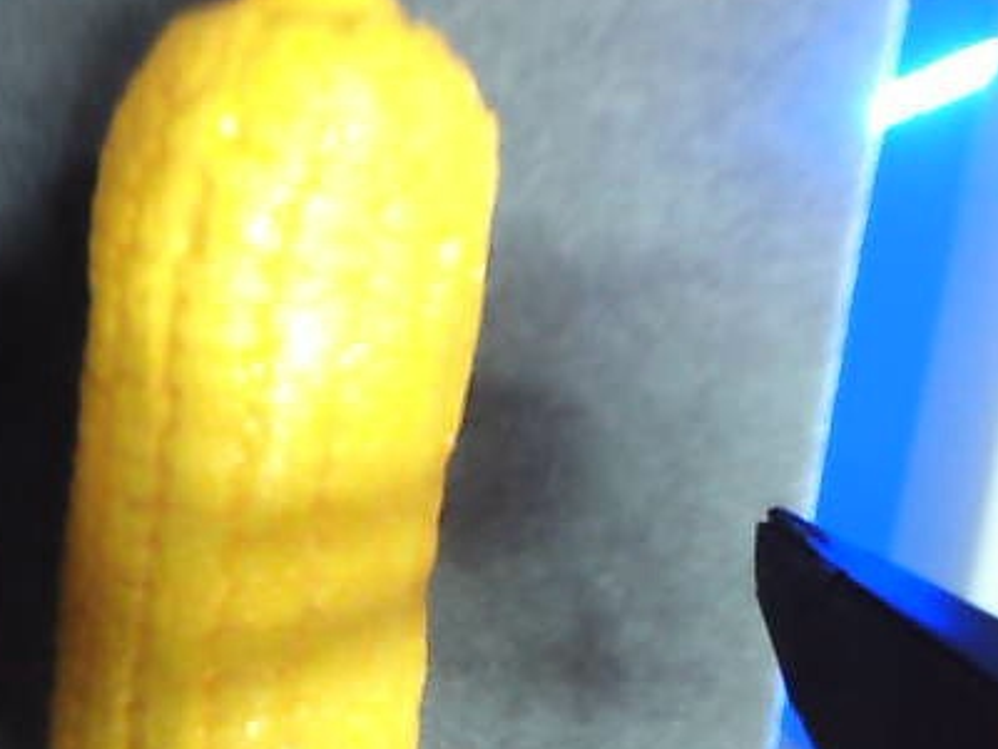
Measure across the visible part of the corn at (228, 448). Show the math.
Actual size ≈ 4.0 cm
Edge pixels: (81, 436), (445, 467)
Size in pixels = √((445 - 81)² + (467 - 436)²) = 365 px
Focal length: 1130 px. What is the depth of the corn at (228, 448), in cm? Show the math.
Distance = focal length · actual size / size in pixels = 1130 · 4.0 / 365 = 12.4 cm
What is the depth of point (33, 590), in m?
0.15
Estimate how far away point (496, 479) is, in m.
0.16
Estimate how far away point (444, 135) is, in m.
0.12
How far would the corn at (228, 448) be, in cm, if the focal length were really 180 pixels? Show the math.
Distance = focal length · actual size / size in pixels = 180 · 4.0 / 365 = 2.0 cm
